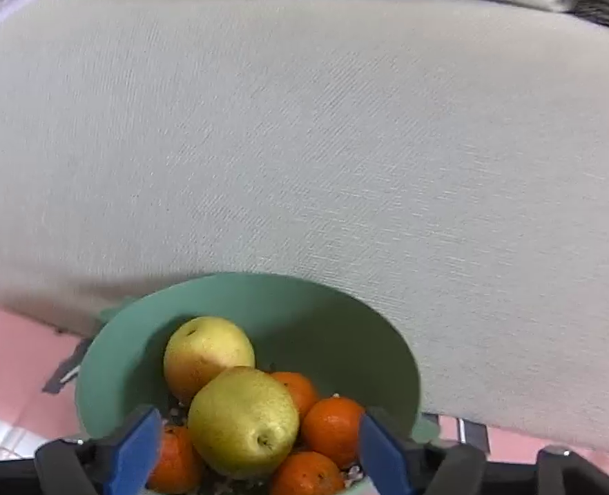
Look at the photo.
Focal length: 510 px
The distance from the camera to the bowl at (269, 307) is 36.1 centimetres.
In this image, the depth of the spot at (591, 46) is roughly 30.9 centimetres.
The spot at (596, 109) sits 30.0 centimetres from the camera.
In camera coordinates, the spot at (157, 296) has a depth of 33.4 centimetres.
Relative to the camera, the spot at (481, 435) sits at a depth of 34.4 centimetres.
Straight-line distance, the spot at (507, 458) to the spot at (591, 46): 29.4 centimetres.
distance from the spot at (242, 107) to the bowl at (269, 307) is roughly 14.0 centimetres
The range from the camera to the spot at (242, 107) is 34.4 centimetres.
